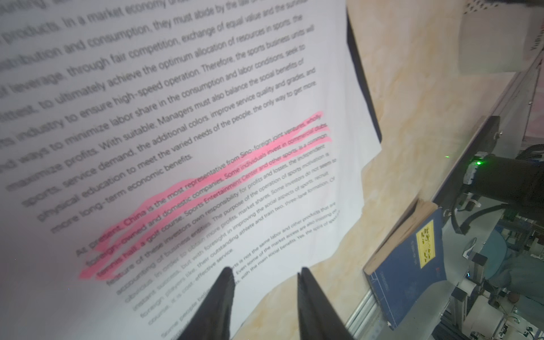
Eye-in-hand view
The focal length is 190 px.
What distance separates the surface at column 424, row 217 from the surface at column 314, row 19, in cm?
approx 26.8 centimetres

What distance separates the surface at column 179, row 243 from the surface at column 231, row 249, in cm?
approx 3.3 centimetres

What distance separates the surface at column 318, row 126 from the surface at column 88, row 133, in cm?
approx 12.1 centimetres

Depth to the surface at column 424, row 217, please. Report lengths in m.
Estimated at 0.250 metres.

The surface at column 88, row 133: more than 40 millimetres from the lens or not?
Yes.

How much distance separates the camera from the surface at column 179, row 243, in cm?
10.6 centimetres or so.

